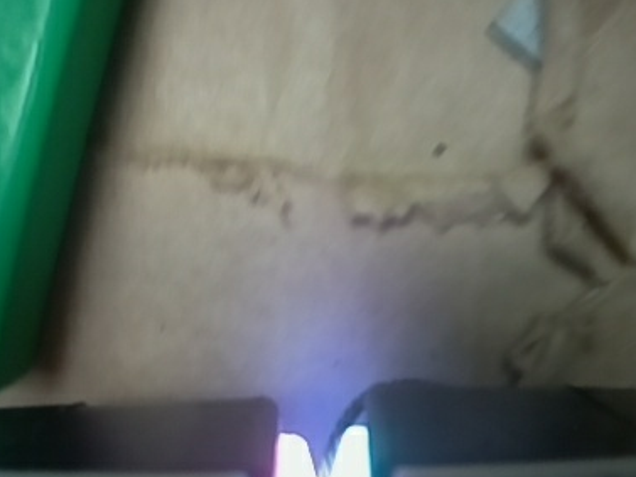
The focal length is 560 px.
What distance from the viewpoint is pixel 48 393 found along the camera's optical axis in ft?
0.227

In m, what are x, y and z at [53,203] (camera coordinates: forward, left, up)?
(0.062, 0.030, 0.004)

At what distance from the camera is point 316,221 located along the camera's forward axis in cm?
6.9

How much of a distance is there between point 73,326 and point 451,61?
5.8 centimetres

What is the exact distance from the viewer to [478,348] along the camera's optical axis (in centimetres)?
6.9

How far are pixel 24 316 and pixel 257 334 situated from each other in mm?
27

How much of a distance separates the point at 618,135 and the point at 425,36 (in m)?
0.026

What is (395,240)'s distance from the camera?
6.9 centimetres

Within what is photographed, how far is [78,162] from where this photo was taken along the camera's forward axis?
0.066m

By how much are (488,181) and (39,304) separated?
0.183 feet

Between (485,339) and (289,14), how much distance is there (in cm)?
4.7

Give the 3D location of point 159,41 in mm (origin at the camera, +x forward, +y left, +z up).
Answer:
(69, 20, 25)

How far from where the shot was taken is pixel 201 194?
69 millimetres

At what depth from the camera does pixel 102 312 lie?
0.228 ft

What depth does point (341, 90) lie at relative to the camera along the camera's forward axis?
0.069m

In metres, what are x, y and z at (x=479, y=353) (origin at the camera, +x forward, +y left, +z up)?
(0.069, -0.020, -0.014)

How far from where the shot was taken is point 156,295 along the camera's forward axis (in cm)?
6.9
